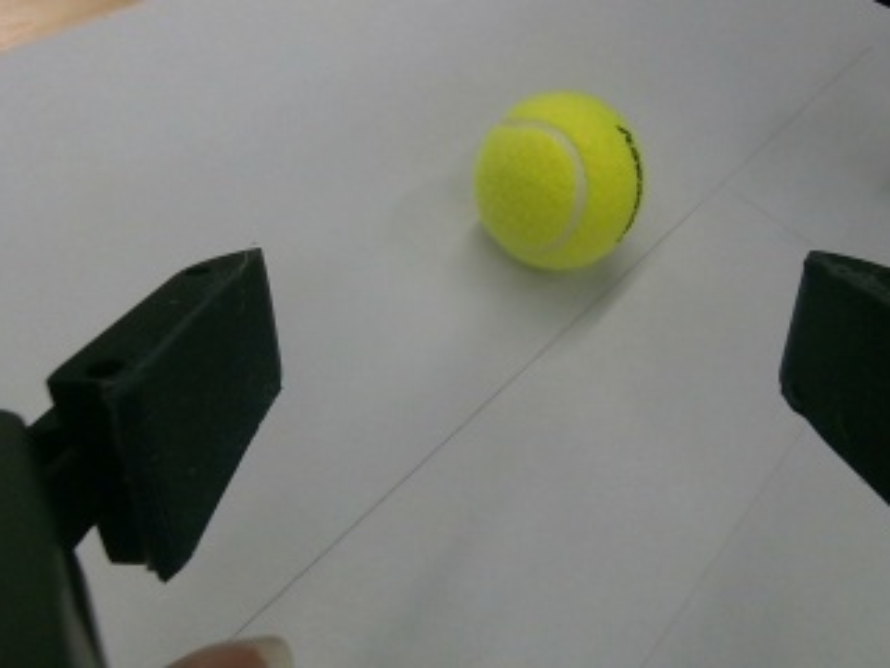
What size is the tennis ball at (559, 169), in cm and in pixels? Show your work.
Real size ≈ 6.3 cm
Edges: (559, 93), (559, 268)
Size in the image = 268 - 93 = 175 px
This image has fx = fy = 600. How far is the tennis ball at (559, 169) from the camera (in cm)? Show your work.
Distance from the camera = focal length * real size / size in the image = 600 * 6.3 / 175 = 21.6 cm
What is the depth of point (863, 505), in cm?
21.4
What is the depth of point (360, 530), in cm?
18.8
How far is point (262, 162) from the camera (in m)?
0.271
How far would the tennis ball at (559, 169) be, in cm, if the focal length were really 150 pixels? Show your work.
Distance from the camera = focal length * real size / size in the image = 150 * 6.3 / 175 = 5.4 cm
